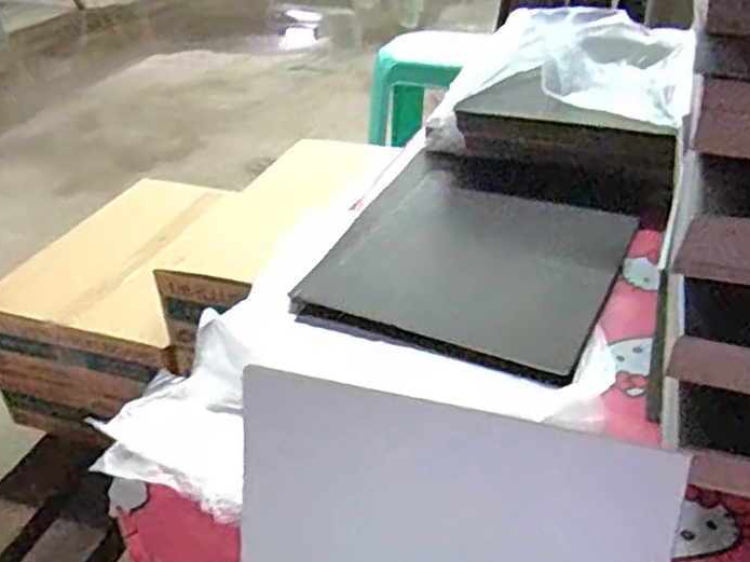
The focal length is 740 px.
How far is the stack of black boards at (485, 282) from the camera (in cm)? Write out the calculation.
Opposite edges: (292, 301), (637, 222)
Physical size ≈ 35.5 cm
Size in pixels = √((637 - 292)² + (301 - 222)²) = 354 px
Distance = focal length × physical size / size in pixels = 740 × 35.5 / 354 = 74.2 cm
